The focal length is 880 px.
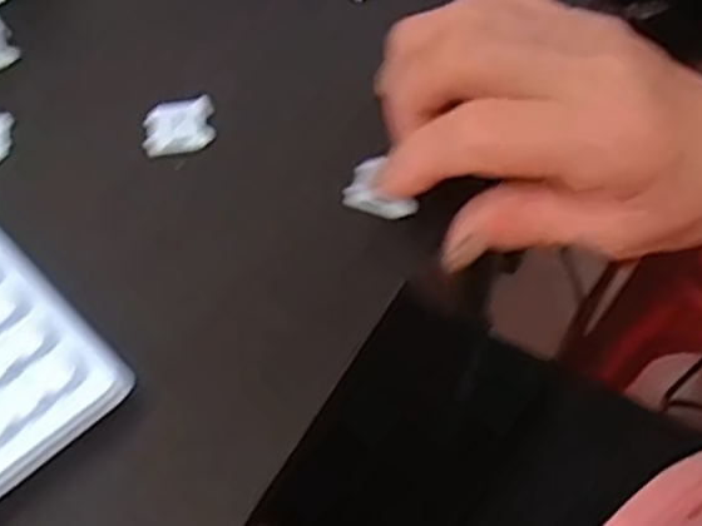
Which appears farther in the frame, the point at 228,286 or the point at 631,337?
the point at 631,337

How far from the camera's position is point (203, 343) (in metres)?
0.58

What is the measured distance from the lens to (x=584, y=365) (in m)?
0.72

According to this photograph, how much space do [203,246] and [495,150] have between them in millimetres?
353

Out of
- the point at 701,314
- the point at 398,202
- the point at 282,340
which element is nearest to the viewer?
the point at 398,202

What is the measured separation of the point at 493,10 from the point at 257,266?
332 millimetres

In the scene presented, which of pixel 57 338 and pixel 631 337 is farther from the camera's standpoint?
pixel 631 337

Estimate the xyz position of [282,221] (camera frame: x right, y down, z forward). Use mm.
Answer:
(-46, -28, 588)

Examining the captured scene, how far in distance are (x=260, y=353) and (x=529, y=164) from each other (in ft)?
1.14

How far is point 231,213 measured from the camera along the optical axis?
1.942 feet

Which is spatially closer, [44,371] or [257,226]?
[44,371]

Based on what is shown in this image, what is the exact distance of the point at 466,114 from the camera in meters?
0.28

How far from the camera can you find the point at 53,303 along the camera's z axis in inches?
10.84

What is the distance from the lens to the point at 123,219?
23.21 inches

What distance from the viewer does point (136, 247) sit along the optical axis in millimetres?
591

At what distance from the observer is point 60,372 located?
10.38 inches

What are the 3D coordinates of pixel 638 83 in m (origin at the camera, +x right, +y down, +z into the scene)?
(0.089, -0.056, 0.267)

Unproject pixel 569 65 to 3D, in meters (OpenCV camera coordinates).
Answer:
(0.068, -0.061, 0.270)

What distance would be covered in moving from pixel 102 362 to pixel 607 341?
523mm

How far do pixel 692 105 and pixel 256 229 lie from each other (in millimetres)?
358

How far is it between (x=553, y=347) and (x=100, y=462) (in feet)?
1.70

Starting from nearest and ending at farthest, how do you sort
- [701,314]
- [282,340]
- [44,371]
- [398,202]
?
1. [44,371]
2. [398,202]
3. [282,340]
4. [701,314]

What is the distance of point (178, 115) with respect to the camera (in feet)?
1.07
